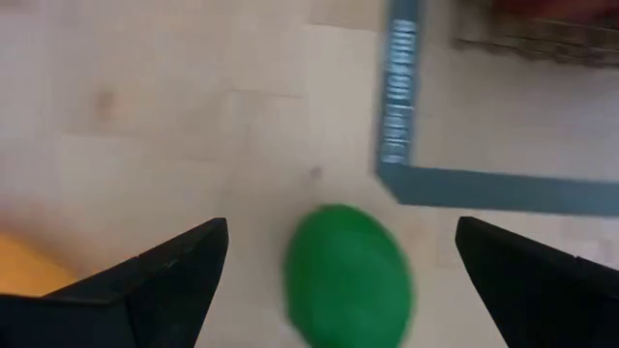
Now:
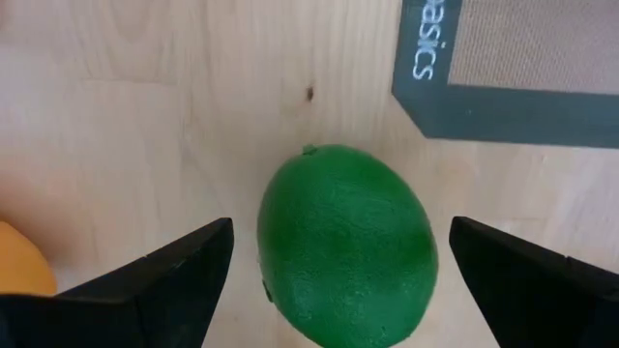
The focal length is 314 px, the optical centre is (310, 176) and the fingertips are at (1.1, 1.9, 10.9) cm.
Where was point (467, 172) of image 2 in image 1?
[431, 230]
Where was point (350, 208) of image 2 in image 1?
[352, 249]
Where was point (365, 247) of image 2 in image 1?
[363, 278]
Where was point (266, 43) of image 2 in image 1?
[286, 140]
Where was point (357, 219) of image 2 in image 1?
[356, 257]
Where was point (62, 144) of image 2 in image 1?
[116, 202]
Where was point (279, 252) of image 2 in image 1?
[297, 283]
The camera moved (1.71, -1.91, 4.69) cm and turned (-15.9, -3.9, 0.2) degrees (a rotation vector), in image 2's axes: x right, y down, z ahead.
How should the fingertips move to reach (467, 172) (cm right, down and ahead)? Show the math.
Same point in image 1: (431, 230)
Lens distortion: small
With the camera's turn undone = (431, 230) rotated by (15.9, 3.9, -0.2) degrees = (455, 142)
Shift in y = 142 - 172 = -30 px
Pixels from centre = 142 - 176 = -34 px
Depth = (focal length * move down - pixels from centre * move ahead) / shift = (314 * (-1.91) - (-34) * 4.69) / (-30) = (-599.74 - (-159.46)) / (-30) = -440.28 / (-30) = 14.7 cm
Right of the camera = (x - centre x) * depth / focal length = (467 - 310) * 14.7 / 314 = 7.4 cm
Down from the camera = (y - centre y) * depth / focal length = (172 - 176) * 14.7 / 314 = -0.2 cm
From the fingertips = (right, down, depth) - fingertips = (7.4, -0.2, 14.7) - (1.1, 1.9, 10.9) = (6.3, -2.1, 3.8) cm
Between the fingers? no
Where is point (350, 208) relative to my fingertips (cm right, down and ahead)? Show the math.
Same point in image 1: (352, 249)
Lens distortion: small
With the camera's turn undone = (352, 249) rotated by (15.9, 3.9, -0.2) degrees = (373, 161)
Shift in y = 161 - 208 = -47 px
Pixels from centre = 161 - 176 = -15 px
Depth = (focal length * move down - pixels from centre * move ahead) / shift = (314 * (-1.91) - (-15) * 4.69) / (-47) = (-599.74 - (-70.35)) / (-47) = -529.39 / (-47) = 11.3 cm
Right of the camera = (x - centre x) * depth / focal length = (350 - 310) * 11.3 / 314 = 1.4 cm
Down from the camera = (y - centre y) * depth / focal length = (208 - 176) * 11.3 / 314 = 1.2 cm
From the fingertips = (right, down, depth) - fingertips = (1.4, 1.2, 11.3) - (1.1, 1.9, 10.9) = (0.3, -0.7, 0.4) cm
Between the fingers? maybe
